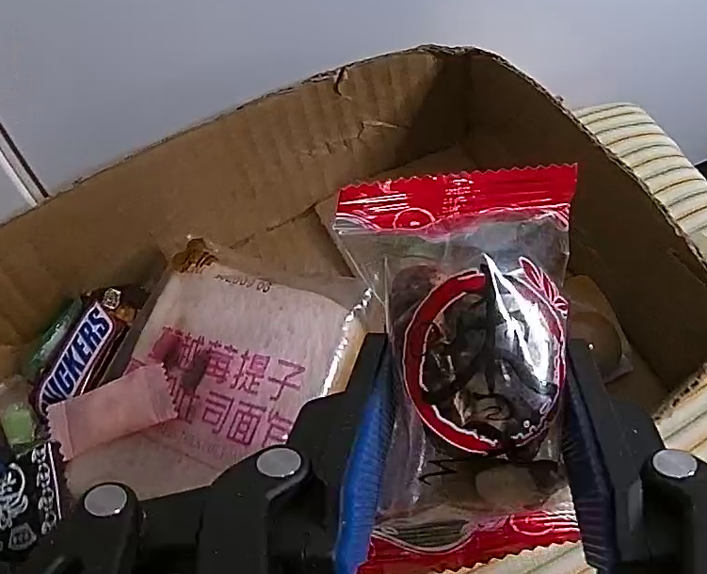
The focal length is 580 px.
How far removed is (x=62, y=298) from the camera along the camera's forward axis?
0.770 ft

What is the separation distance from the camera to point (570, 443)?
9.2cm

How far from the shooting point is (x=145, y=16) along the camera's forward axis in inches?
7.53

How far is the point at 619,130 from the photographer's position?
0.265m

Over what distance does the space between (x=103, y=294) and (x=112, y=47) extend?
99 millimetres

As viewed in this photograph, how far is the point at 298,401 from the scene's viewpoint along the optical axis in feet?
0.557

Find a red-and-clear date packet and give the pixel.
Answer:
(480, 365)

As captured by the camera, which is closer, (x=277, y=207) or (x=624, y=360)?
(x=624, y=360)

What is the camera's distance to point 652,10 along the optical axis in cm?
26.1

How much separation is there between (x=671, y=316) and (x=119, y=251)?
0.705ft

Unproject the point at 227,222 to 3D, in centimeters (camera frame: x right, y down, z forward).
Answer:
(-5.5, -2.7, 24.7)

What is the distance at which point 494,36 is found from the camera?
0.249m

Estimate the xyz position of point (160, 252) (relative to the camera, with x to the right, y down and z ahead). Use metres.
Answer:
(-0.084, -0.013, 0.242)

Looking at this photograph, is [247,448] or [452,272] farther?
[247,448]

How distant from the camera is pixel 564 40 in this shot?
26.3cm

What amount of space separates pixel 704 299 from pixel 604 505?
4.35 inches

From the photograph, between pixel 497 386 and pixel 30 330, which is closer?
pixel 497 386

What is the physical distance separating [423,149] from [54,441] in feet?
0.654
